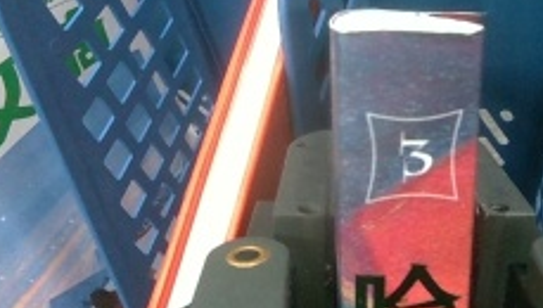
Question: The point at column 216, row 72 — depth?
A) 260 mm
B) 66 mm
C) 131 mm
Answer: A)

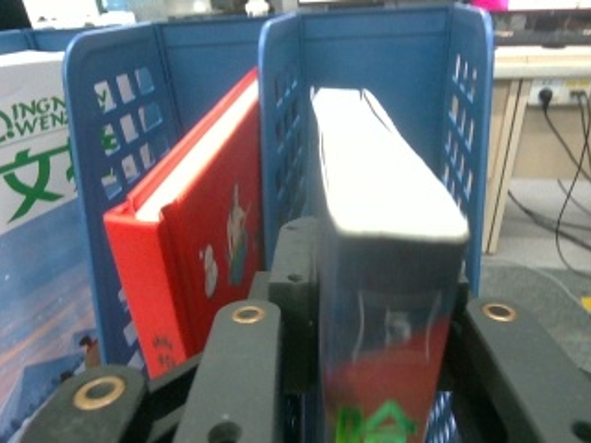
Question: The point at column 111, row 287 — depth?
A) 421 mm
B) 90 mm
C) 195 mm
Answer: C)

